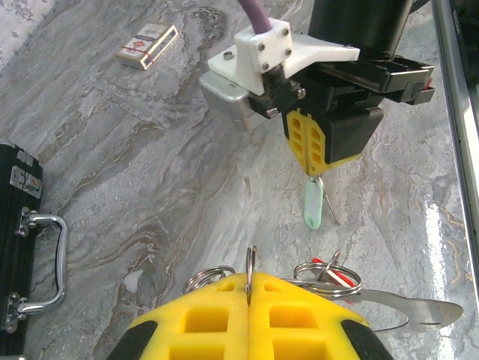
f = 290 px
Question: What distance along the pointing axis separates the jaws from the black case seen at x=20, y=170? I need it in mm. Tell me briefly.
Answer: Roughly 236 mm.

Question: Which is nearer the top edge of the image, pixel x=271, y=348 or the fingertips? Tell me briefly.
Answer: The fingertips are nearer the top of the image than pixel x=271, y=348.

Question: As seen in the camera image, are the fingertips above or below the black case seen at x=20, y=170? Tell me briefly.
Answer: The fingertips appear below the black case seen at x=20, y=170 in the camera image.

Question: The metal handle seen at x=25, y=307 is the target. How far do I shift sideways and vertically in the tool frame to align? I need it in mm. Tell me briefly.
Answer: Move 202 mm to the left and 148 mm down.

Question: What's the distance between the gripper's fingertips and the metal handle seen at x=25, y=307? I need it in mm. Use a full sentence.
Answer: The fingertips are 277 mm from the metal handle seen at x=25, y=307.

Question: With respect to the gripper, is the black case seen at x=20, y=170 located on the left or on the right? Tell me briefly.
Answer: The black case seen at x=20, y=170? left.

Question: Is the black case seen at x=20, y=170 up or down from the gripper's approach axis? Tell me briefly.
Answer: You'd move down.

